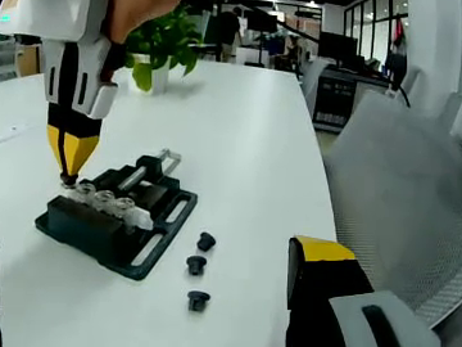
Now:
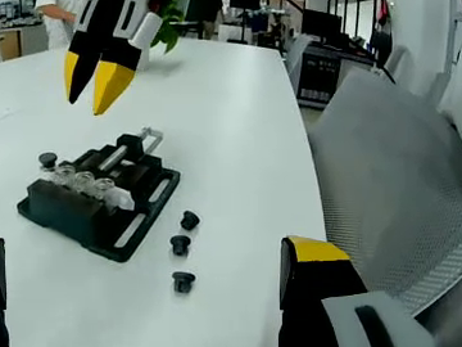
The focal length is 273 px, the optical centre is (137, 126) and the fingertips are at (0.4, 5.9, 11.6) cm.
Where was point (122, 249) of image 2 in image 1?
[139, 268]
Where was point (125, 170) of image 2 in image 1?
[144, 190]
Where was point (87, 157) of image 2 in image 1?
[107, 176]
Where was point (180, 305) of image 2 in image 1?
[194, 323]
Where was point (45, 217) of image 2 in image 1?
[63, 233]
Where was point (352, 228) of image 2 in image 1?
[365, 248]
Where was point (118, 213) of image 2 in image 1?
[137, 233]
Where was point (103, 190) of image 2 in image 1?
[123, 209]
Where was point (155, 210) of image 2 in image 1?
[173, 230]
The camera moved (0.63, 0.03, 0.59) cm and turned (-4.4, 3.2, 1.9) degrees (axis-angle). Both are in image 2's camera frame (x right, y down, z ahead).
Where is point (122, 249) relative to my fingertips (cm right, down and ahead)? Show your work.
Same point in image 1: (139, 268)
Lens distortion: too large to triangulate
Estimated depth ≈ 22.5 cm
Right of the camera ≈ -1.4 cm
Down from the camera ≈ 11.0 cm
From the fingertips = (right, down, depth) - fingertips = (-1.4, 11.0, 22.5) - (0.4, 5.9, 11.6) = (-1.8, 5.1, 10.9) cm
Between the fingers? no
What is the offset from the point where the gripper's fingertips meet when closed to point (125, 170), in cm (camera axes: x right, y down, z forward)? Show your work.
Same point in image 1: (144, 190)
Lens distortion: small
Without the rotation = (144, 190) rotated by (4.4, -3.2, -1.9) degrees = (130, 168)
Shift in x = 130 - 125 = 5 px, too small to triangulate
Estimated depth ≈ 30.8 cm
Right of the camera = (x - centre x) × depth / focal length = (125 - 137) × 30.8 / 273 = -1.4 cm
Down from the camera = (y - centre y) × depth / focal length = (170 - 126) × 30.8 / 273 = 5.0 cm
From the fingertips = (right, down, depth) - fingertips = (-1.4, 5.0, 30.8) - (0.4, 5.9, 11.6) = (-1.8, -0.9, 19.2) cm
Between the fingers? no
